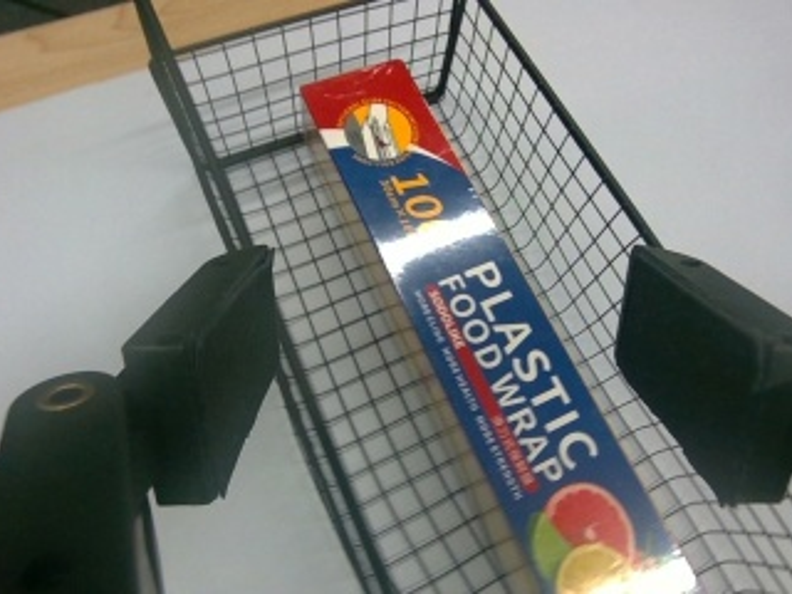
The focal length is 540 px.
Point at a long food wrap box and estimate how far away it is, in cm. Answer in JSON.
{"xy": [572, 496], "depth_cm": 18.8}
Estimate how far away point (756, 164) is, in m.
0.33
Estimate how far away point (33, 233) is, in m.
0.26
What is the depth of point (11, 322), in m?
0.25
